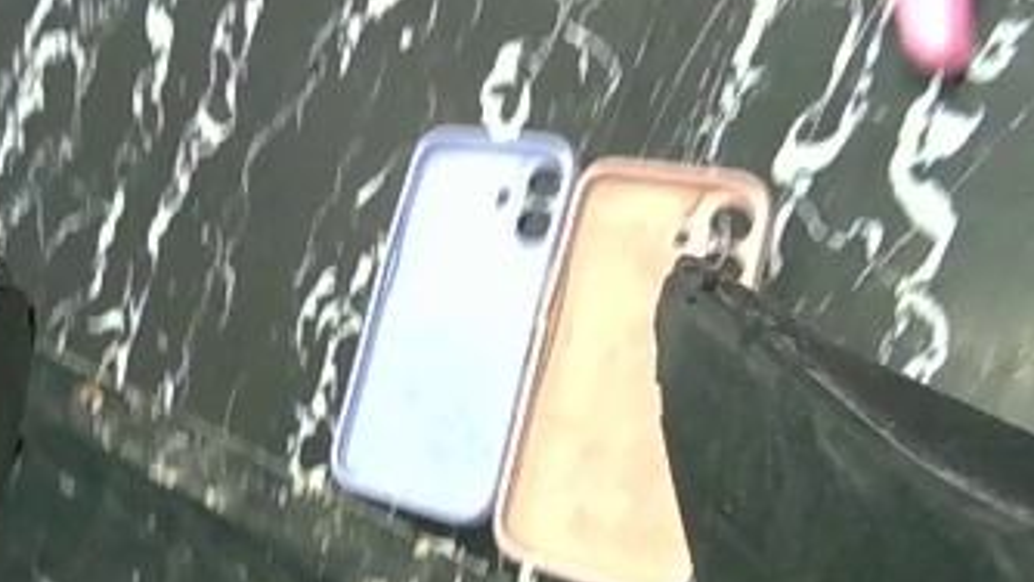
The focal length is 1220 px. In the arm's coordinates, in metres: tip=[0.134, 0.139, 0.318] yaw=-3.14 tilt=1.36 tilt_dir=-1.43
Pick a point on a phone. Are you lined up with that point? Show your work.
Phone: pixel (444, 357)
Where the gripper would land, going straight down: (857, 556)
Offset right in the image: about -0.144 m
Offset up in the image: about 0.085 m
Image right, in the arm's axes = (cos(yaw), sin(yaw)) = (cos(-3.14), sin(-3.14)) = (-1.000, -0.002)
Image up, in the arm's axes = (-sin(yaw), cos(yaw)) = (0.002, -1.000)
Move = offset right * image right + offset up * image up = -0.144 * (-1.000, -0.002) + 0.085 * (0.002, -1.000) = (0.144, -0.085) m
Target = tip + move = (0.134, 0.139) + (0.144, -0.085) = (0.278, 0.054) m
Length of the move = sqrt(0.144^2 + (-0.085)^2) = 0.167 m
Lined up (within 0.02 m)? 0.167 >= 0.02, so no
